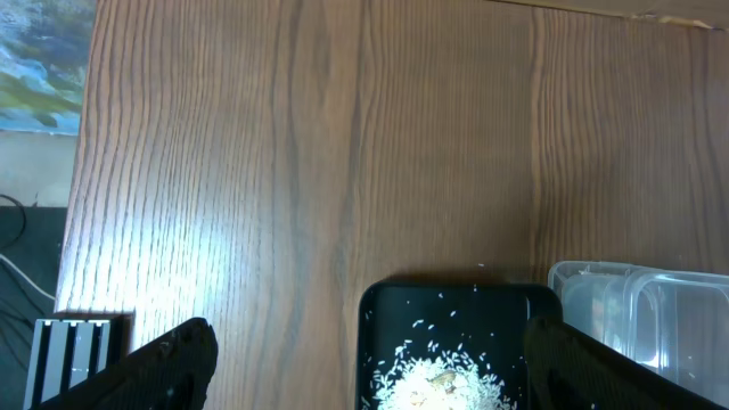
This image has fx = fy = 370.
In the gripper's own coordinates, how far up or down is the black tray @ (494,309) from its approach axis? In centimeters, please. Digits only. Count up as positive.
-18.4
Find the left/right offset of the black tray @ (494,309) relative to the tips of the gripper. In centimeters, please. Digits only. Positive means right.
+12.9
